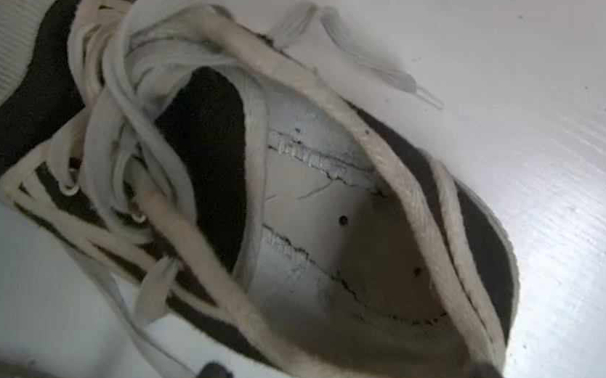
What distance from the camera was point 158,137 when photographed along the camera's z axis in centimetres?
14.8

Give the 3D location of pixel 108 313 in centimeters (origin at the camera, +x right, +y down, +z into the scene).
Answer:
(-8.0, 4.7, 22.4)

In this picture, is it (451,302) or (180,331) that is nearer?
(451,302)

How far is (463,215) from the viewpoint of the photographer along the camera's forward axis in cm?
15.6

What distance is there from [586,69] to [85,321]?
24.0cm

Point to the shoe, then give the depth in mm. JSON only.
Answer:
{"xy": [184, 164], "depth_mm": 152}

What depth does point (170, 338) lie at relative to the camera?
0.223m

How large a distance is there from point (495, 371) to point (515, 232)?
5.38 inches

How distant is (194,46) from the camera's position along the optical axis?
5.07 inches

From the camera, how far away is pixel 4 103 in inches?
7.16

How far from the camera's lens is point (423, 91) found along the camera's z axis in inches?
8.15

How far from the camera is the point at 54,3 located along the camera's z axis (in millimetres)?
176

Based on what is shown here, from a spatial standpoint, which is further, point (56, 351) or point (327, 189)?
point (56, 351)

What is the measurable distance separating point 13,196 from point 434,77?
166 millimetres

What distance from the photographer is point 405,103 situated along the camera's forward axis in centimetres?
20.8

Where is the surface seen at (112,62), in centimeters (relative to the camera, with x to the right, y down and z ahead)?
(-5.1, -3.3, 13.5)

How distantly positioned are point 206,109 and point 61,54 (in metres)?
0.067
